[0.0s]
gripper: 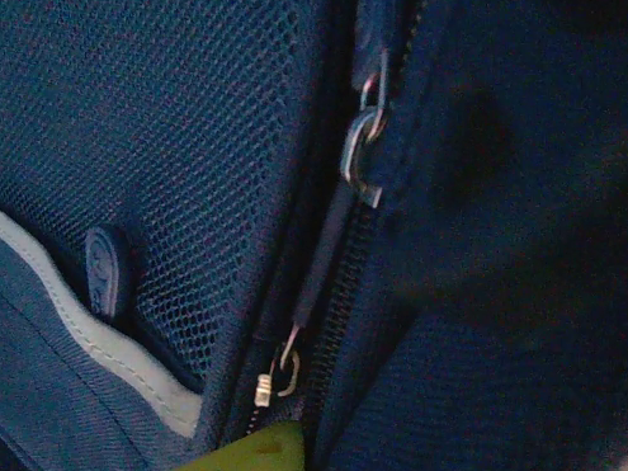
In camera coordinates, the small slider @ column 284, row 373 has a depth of 3.5 inches.
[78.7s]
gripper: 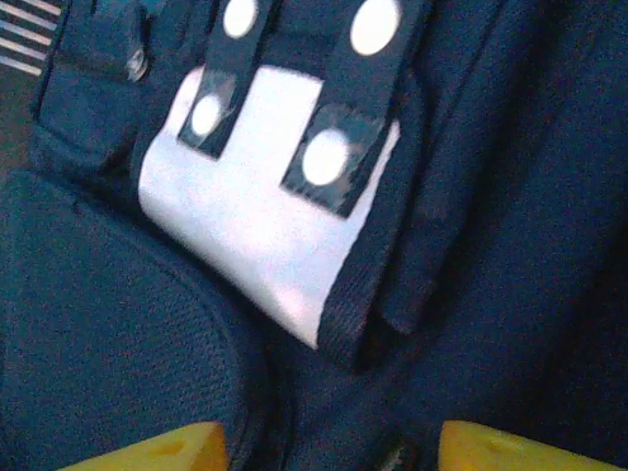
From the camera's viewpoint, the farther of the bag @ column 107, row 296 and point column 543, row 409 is the bag @ column 107, row 296.
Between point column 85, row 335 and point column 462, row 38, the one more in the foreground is point column 462, row 38.
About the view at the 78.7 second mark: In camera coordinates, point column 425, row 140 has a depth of 4.1 inches.
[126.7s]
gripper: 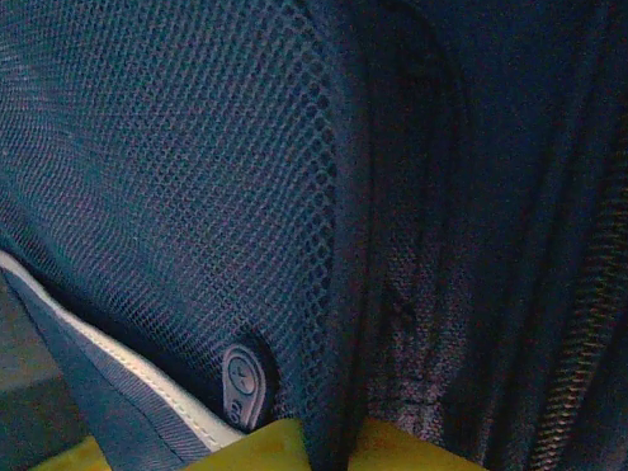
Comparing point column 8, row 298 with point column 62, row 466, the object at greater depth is point column 8, row 298.
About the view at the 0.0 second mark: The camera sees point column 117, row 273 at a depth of 4.5 inches.
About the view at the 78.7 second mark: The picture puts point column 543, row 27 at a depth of 3.7 inches.
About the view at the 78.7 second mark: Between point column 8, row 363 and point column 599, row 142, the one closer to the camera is point column 599, row 142.
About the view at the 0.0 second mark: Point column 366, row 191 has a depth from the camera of 2.9 inches.
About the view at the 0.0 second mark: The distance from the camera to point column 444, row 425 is 2.3 inches.
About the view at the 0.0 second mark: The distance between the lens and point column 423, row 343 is 2.5 inches.
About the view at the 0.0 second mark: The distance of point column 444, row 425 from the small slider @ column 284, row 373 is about 1.5 inches.
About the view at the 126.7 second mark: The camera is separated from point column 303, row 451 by 2.9 inches.
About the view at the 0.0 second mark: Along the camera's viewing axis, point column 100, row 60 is 4.4 inches out.
